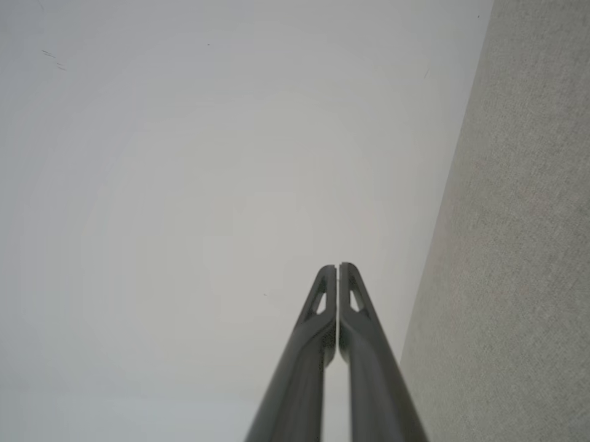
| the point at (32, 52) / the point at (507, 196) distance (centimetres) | 67.1 |
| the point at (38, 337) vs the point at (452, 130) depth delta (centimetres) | 24.9 |
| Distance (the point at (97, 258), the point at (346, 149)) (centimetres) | 54.2 |
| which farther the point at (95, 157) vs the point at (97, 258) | point at (97, 258) |
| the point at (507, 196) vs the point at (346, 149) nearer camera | point at (507, 196) |
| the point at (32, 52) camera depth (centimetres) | 49.5 |
